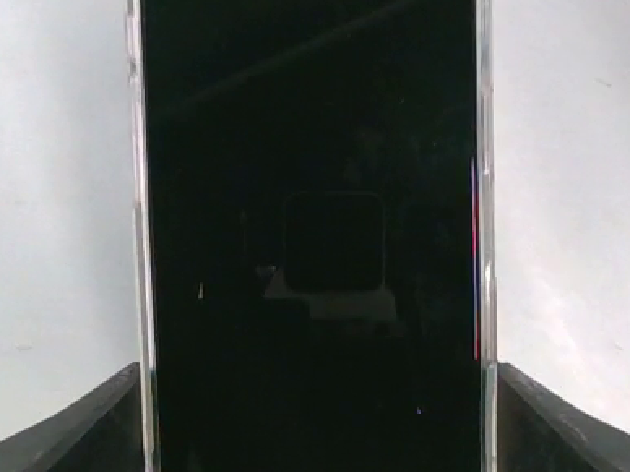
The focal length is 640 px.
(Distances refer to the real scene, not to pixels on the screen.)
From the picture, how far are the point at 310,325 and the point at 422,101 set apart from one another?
0.165 ft

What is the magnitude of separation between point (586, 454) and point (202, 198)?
85 millimetres

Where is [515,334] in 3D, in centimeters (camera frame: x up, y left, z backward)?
(-4.3, -8.7, -27.1)

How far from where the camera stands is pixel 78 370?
26.5 cm

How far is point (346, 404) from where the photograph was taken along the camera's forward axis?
0.418 feet

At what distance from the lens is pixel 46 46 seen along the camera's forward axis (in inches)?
10.68

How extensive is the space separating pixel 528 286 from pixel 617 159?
0.068m

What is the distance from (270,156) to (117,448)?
6.3 cm

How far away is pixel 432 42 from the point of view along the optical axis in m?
0.129

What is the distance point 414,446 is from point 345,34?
0.084m

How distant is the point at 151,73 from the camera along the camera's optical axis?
0.431 ft

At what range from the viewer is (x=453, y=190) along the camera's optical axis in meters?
0.130

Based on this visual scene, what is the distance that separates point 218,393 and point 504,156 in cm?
18.9

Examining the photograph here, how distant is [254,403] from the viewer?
0.420ft

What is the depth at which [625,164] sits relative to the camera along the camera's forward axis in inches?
10.86

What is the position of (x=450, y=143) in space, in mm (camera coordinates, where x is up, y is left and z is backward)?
(18, -27, -129)

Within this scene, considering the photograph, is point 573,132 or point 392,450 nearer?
point 392,450

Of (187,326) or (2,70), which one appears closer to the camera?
(187,326)

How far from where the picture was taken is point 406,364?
0.421 feet

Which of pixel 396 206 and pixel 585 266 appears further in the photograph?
pixel 585 266

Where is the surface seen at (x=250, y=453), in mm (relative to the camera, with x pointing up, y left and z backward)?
(-44, 13, -127)
